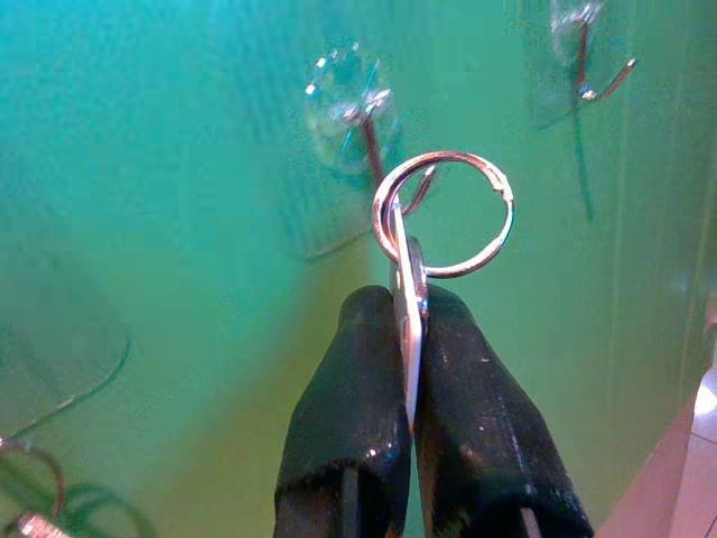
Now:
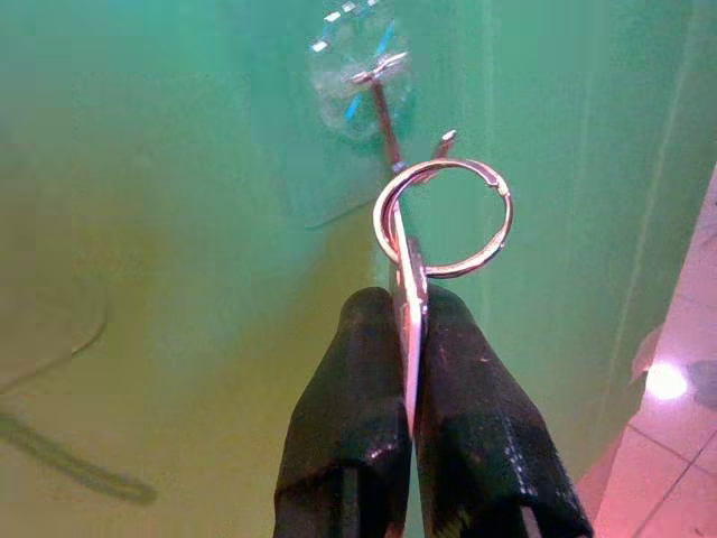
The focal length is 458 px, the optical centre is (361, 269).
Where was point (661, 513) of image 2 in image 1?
out of view
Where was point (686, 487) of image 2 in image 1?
out of view
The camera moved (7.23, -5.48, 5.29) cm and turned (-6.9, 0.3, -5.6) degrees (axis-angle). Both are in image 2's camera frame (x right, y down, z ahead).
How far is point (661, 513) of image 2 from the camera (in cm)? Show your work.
Match in image 1: out of view, so can't triangulate
Depth ≈ 88.4 cm
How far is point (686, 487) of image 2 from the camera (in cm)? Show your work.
Match in image 1: out of view, so can't triangulate
Depth ≈ 91.2 cm
